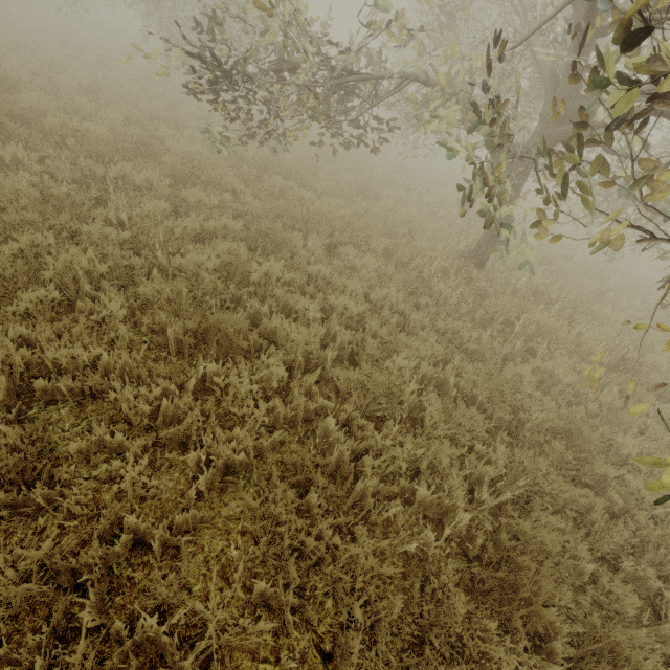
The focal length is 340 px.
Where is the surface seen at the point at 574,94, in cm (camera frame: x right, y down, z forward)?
(396, -398, 555)

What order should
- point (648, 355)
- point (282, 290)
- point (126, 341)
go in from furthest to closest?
point (648, 355)
point (282, 290)
point (126, 341)

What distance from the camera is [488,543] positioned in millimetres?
2887

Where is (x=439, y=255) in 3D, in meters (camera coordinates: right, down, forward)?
(2.18, -1.65, 7.01)

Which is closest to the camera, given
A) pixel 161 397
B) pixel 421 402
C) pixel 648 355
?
pixel 161 397

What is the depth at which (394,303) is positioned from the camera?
5312mm

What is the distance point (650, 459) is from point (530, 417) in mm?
2072

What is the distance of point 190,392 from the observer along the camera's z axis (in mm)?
3166

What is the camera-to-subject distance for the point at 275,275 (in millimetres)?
4969

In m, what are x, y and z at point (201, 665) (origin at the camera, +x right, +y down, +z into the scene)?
(-0.83, 2.05, 2.08)

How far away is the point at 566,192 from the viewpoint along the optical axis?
117 inches

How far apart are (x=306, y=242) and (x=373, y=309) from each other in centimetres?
238

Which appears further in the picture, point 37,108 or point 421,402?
point 37,108

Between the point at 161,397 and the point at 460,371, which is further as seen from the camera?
the point at 460,371

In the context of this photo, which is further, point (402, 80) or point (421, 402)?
point (402, 80)

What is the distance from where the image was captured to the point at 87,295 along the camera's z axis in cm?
397

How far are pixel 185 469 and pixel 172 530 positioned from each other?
489 millimetres

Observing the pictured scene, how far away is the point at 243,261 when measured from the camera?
15.7ft

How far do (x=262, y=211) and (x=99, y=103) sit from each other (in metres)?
6.59

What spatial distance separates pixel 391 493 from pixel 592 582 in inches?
82.3

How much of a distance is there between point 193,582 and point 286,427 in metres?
1.49

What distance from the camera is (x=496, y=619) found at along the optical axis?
2.49m

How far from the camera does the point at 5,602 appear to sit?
1.85 meters
